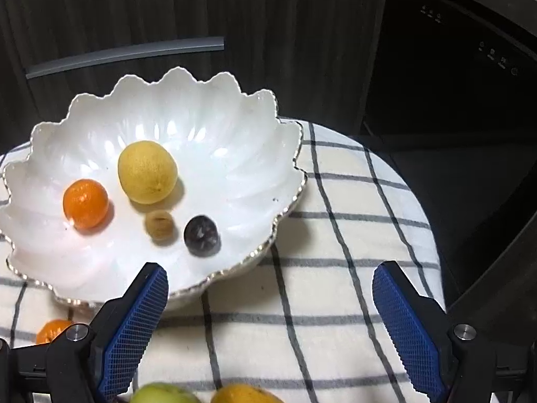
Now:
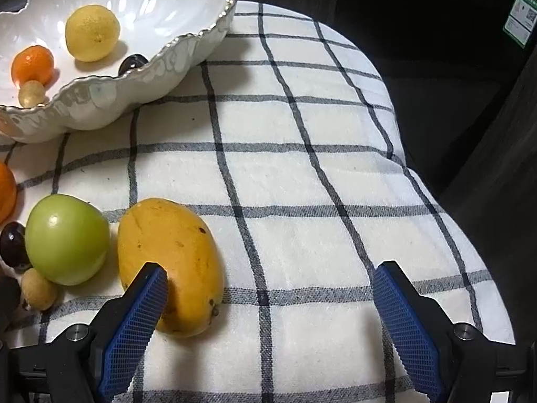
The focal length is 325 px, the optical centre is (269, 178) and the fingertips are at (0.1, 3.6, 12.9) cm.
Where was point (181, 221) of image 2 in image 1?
out of view
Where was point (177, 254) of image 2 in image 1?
out of view
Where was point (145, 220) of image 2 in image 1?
out of view
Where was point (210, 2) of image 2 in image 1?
[267, 146]
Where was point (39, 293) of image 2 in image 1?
out of view
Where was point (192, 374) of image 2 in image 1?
out of view
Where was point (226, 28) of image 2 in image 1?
[296, 200]
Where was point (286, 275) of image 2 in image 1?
out of view
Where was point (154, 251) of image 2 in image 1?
out of view
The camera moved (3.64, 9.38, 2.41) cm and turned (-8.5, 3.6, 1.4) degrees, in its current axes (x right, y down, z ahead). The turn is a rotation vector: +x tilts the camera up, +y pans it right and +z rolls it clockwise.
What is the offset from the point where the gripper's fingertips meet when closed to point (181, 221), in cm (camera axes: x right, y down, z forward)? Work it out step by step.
In image 1: out of view, so can't triangulate
Depth ≈ 14.7 cm
Right of the camera = (x - centre x) * depth / focal length = (181 - 269) * 14.7 / 325 = -4.0 cm
Down from the camera = (y - centre y) * depth / focal length = (221 - 178) * 14.7 / 325 = 1.9 cm
From the fingertips = (right, down, depth) - fingertips = (-4.0, 1.9, 14.7) - (0.1, 3.6, 12.9) = (-4.1, -1.7, 1.8) cm
Is that point where the fingertips would close? no
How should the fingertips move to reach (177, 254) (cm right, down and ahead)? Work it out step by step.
In image 1: out of view, so can't triangulate
Depth ≈ 13.3 cm
Right of the camera ≈ -4.0 cm
Down from the camera ≈ 3.2 cm
From the fingertips = (right, down, depth) - fingertips = (-4.0, 3.2, 13.3) - (0.1, 3.6, 12.9) = (-4.1, -0.4, 0.4) cm
Is that point where the fingertips would close? maybe
